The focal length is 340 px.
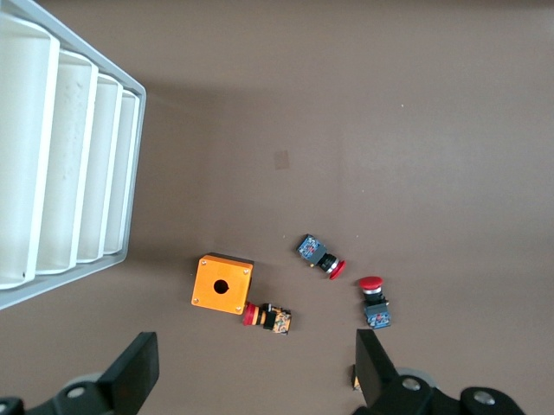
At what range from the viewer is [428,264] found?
552 millimetres

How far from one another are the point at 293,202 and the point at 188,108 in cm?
23.1

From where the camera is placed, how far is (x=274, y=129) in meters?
0.545

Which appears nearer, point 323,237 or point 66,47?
point 66,47

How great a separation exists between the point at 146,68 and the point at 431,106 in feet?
1.534

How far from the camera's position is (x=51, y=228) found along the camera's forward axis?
0.391 metres

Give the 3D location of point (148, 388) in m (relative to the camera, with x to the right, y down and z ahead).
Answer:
(-0.054, 0.073, 0.137)

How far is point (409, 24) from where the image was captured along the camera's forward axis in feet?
1.755

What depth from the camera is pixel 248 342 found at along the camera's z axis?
22.09 inches

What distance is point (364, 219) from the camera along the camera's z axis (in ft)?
1.804

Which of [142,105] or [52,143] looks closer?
[52,143]

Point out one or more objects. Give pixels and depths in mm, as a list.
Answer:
- orange box (222, 284): 502 mm

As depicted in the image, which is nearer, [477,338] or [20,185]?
[20,185]

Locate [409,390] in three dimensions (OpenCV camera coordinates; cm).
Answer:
(3.9, 5.4, 10.1)

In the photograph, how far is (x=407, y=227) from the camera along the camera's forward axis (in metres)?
0.550

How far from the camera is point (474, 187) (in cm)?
54.5

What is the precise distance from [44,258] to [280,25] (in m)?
0.475

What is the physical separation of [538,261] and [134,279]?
0.672 metres
